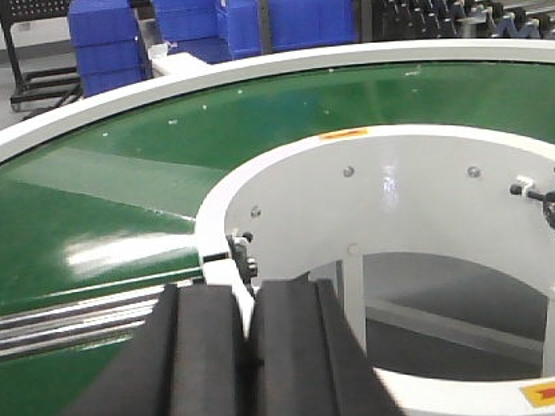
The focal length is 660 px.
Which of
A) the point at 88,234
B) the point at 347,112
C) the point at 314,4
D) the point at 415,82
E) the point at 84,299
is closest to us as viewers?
the point at 84,299

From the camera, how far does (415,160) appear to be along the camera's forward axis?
1113 mm

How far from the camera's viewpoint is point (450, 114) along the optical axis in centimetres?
126.6

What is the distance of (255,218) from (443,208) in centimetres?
33.4

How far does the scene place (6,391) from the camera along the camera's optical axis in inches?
27.12

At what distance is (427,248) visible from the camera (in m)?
1.177

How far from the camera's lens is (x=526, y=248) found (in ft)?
3.458

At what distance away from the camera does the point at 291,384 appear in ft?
0.307

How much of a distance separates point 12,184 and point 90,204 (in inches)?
7.53

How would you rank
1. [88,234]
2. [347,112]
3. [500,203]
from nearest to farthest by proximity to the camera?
[88,234], [500,203], [347,112]

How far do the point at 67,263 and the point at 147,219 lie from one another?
143 mm

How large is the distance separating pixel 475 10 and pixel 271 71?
973 mm

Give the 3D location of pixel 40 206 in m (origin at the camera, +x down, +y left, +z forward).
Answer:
(-0.003, 0.385, 1.059)

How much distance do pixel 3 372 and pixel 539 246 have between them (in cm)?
76.7

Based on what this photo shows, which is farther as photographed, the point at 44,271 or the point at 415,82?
the point at 415,82

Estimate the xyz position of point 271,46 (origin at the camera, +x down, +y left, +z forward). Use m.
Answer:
(-0.604, 0.022, 2.415)

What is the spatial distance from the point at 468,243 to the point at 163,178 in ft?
1.736

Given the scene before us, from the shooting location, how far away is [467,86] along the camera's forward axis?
1394 millimetres

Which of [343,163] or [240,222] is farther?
[343,163]

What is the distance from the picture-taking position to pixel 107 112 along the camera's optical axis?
141.0 centimetres

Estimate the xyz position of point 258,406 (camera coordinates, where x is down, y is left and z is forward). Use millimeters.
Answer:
(27, 3, 91)

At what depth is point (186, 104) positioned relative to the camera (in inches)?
57.17

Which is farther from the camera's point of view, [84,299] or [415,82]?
[415,82]
